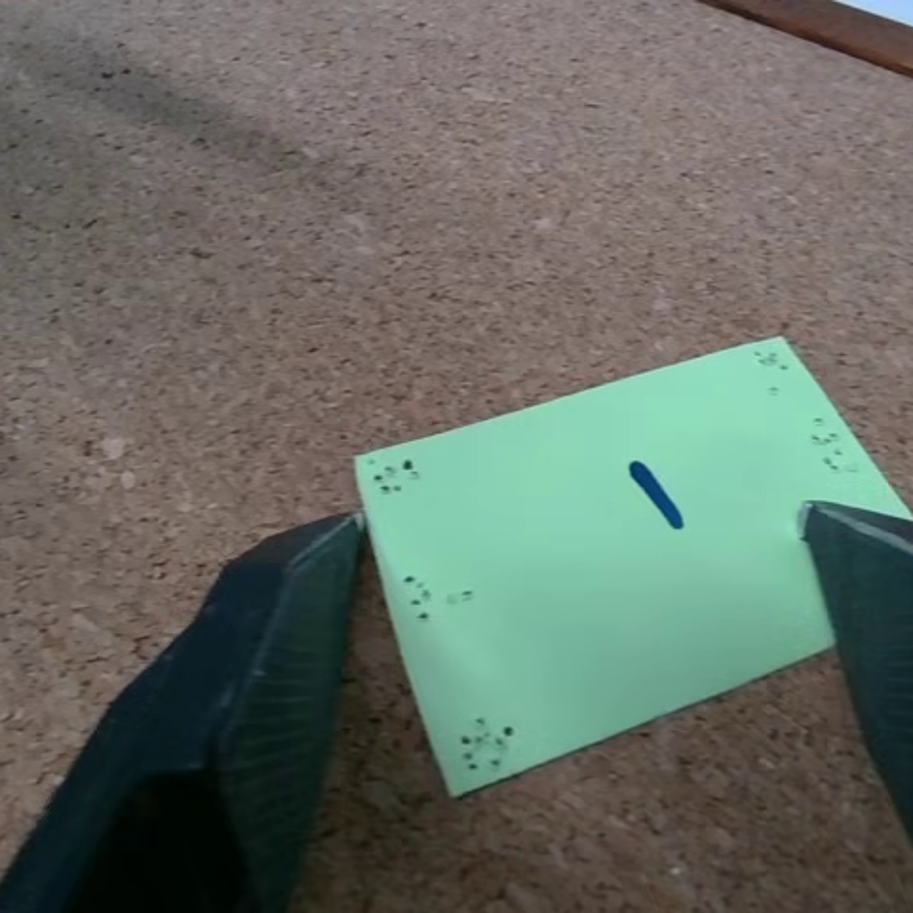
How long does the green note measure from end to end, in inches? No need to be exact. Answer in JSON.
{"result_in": 3}

